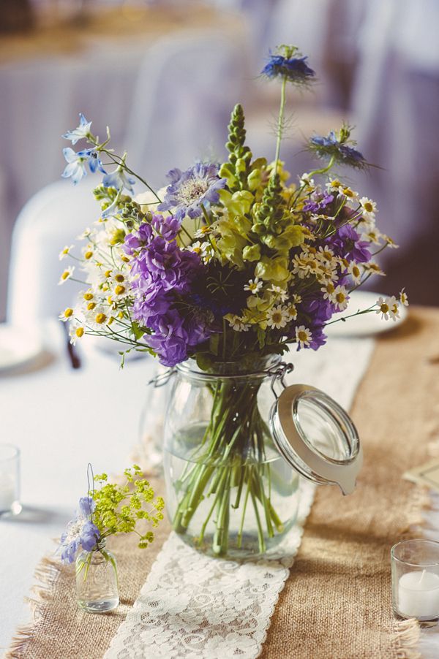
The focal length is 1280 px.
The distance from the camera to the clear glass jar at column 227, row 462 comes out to 112 centimetres.
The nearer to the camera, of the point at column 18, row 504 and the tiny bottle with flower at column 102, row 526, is the tiny bottle with flower at column 102, row 526.
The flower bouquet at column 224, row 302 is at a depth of 105 centimetres.
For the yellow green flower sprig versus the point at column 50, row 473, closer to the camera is the yellow green flower sprig.
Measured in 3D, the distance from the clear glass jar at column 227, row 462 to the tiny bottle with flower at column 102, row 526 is 13 centimetres.
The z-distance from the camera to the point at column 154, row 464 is 132 centimetres.
